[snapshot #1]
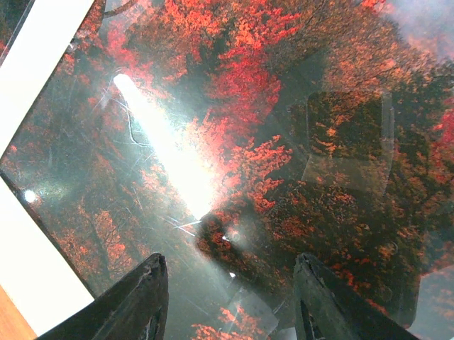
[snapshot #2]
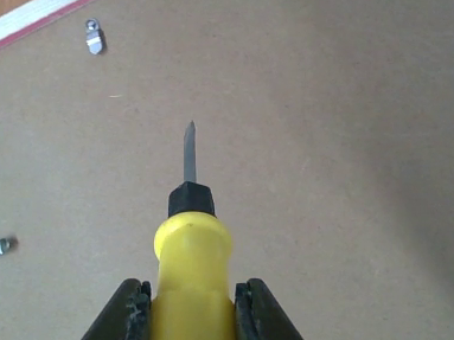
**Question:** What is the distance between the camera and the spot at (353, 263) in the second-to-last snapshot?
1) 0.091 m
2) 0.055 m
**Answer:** 1

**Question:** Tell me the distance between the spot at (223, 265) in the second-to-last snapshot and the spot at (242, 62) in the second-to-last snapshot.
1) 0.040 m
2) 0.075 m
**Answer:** 2

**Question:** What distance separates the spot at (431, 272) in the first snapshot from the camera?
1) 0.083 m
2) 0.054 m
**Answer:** 1

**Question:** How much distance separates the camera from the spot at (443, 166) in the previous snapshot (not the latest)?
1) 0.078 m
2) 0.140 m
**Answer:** 1

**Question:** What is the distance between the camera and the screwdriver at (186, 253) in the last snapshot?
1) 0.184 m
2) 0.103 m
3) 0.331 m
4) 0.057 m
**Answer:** 2

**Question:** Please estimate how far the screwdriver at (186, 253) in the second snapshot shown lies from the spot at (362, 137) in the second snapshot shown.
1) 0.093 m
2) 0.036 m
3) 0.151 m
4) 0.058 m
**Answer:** 3

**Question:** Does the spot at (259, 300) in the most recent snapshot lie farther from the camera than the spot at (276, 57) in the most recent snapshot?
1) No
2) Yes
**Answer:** 1

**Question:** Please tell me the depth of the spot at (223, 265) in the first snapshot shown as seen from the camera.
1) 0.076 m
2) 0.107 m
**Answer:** 2

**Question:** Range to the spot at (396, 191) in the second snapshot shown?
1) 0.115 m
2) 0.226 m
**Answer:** 2

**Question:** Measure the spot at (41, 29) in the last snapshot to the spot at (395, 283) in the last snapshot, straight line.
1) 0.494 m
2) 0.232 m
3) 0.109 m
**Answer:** 2

